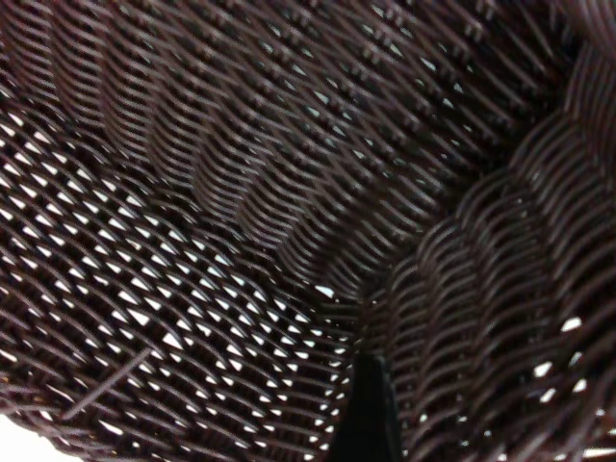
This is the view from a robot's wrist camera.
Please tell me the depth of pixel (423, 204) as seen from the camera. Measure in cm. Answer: I'd estimate 21.2 cm.
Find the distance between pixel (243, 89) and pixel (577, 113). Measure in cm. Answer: I'd say 11.2 cm.
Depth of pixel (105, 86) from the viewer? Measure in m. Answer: 0.241 m from the camera.
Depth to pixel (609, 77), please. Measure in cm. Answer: Close to 15.8 cm.
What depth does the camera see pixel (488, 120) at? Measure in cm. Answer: The camera is 18.6 cm from pixel (488, 120).
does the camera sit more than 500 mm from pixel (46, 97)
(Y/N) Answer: N
